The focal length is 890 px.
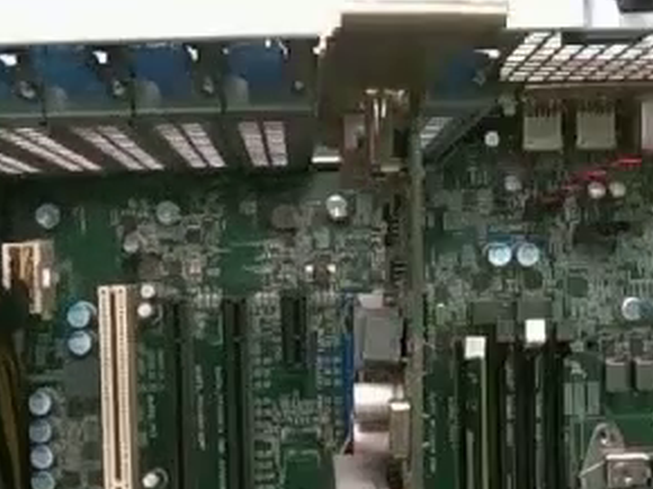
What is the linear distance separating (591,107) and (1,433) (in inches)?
8.95

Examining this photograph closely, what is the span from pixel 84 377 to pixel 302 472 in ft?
0.272

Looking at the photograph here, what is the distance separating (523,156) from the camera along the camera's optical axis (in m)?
0.315

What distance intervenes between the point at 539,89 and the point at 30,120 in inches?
6.15

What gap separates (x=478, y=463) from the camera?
0.307 m

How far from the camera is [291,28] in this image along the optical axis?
0.164 meters

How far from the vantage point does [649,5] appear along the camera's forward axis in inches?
6.56

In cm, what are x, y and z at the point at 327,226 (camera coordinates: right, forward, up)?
(0.0, 31.3, 0.6)

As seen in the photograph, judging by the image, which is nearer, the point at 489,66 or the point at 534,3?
the point at 534,3

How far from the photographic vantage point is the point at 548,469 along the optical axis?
0.308 meters

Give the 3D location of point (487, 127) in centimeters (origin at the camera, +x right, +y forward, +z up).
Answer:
(5.6, 31.2, 4.0)

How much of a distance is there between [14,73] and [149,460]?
155 millimetres

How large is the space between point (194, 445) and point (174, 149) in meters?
0.107

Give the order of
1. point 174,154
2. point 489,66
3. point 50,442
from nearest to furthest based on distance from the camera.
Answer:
point 489,66, point 174,154, point 50,442

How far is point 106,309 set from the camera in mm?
297

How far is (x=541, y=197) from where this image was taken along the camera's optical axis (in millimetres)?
307

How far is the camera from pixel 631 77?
0.280 m

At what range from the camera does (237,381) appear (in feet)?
0.990

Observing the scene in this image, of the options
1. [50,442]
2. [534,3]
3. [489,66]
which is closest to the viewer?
[534,3]

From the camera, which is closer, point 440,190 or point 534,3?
point 534,3

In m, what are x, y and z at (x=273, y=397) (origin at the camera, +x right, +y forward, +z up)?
(-0.019, 0.309, -0.054)

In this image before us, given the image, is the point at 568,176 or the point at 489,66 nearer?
the point at 489,66

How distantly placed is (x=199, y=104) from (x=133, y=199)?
0.115 metres
